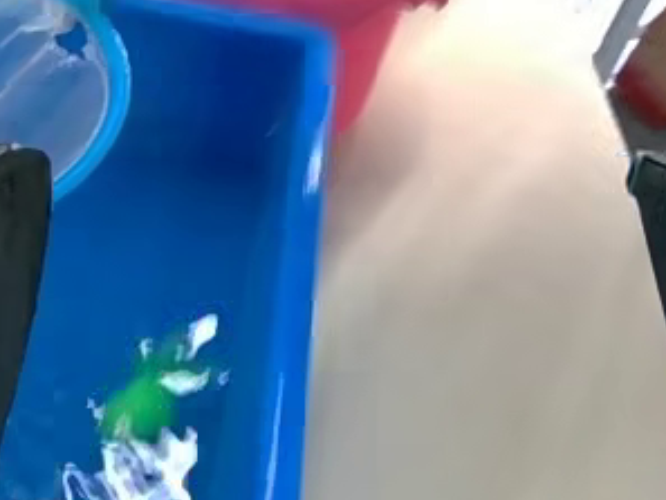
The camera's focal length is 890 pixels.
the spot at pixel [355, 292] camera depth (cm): 30.0
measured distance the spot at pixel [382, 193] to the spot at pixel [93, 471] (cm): 16.3
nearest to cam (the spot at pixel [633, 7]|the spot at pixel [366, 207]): spot at pixel [366, 207]
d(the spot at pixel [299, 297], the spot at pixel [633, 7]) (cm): 130.8
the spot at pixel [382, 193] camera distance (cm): 34.0
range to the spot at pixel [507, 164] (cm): 37.0
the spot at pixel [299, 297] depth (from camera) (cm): 19.7
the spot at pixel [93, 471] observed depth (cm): 22.0
